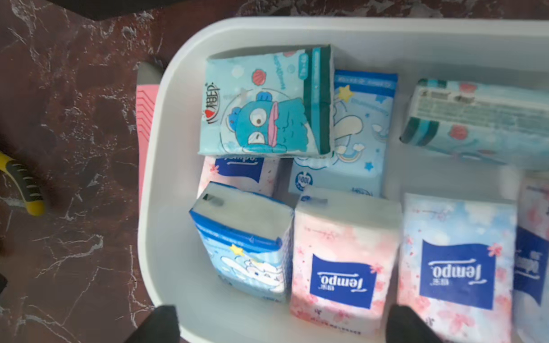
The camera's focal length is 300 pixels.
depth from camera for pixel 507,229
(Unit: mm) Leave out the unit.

147

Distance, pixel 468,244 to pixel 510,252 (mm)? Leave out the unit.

19

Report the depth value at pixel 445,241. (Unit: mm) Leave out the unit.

157

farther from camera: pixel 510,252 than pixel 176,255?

no

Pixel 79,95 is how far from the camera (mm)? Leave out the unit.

281

